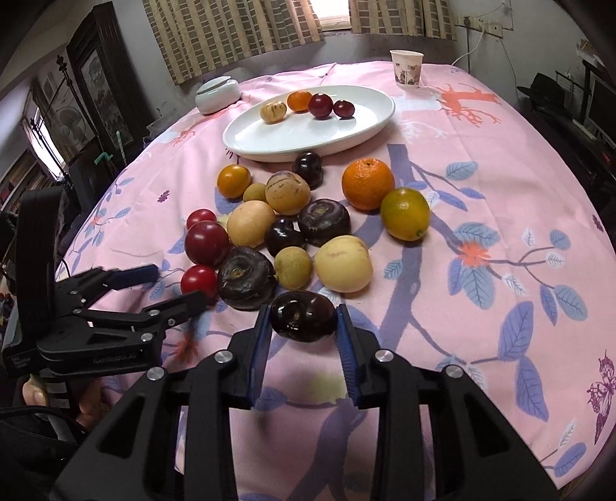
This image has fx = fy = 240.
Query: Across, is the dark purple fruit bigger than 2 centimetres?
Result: Yes
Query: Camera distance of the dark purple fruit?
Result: 10.7 centimetres
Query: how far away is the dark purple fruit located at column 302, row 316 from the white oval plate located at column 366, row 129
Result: 21.0 centimetres
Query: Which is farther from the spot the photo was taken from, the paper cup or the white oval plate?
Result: The paper cup
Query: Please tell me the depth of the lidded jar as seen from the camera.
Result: 50.8 centimetres
